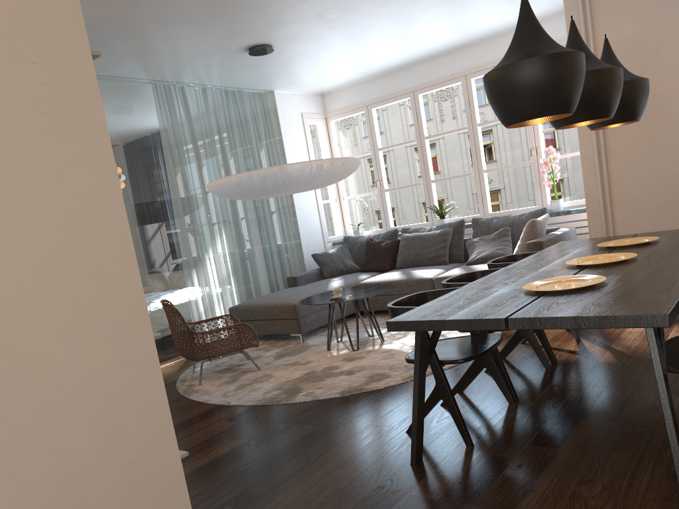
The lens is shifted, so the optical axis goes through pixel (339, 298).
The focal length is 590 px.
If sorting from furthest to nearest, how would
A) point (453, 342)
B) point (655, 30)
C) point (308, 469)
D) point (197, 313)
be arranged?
point (197, 313) → point (655, 30) → point (453, 342) → point (308, 469)

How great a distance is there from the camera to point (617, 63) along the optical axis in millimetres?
3475

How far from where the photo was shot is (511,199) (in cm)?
6049

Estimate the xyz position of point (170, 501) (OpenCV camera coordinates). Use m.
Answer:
(-0.28, 0.34, 0.98)

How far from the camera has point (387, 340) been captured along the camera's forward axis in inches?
203

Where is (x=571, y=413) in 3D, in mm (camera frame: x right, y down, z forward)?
(1155, 575, 2923)

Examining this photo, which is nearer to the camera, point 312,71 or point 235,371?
point 235,371

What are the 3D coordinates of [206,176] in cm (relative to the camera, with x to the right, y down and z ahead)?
(-143, -131, 631)

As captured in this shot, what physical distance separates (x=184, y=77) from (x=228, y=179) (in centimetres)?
168

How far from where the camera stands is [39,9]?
33.4 inches

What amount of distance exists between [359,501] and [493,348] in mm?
998

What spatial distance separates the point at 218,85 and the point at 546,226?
12.5ft

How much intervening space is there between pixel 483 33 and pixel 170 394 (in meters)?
4.86

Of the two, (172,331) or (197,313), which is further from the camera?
(197,313)

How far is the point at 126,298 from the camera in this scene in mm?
935

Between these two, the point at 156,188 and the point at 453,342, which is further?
the point at 156,188

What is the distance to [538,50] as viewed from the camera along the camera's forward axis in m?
2.33

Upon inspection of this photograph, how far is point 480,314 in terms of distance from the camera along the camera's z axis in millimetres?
2352

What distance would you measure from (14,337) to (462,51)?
6773 millimetres

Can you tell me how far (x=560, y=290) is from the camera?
254 cm

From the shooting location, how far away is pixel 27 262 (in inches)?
32.2

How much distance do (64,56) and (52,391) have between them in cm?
50

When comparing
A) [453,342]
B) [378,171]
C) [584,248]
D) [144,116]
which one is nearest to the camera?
[453,342]
